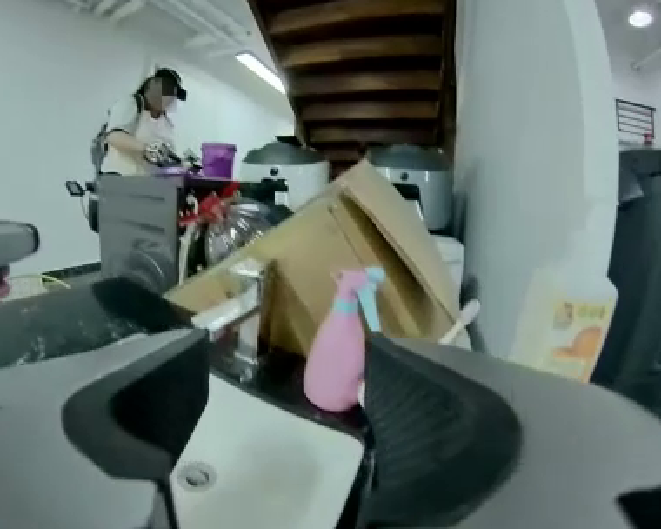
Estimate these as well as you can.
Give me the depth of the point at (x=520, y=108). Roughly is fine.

Approx. 71 centimetres

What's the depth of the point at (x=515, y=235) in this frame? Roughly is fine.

Approx. 83 centimetres

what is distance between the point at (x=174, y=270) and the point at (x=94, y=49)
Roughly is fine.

Approx. 227 centimetres

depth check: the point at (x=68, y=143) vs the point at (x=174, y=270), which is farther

The point at (x=68, y=143)

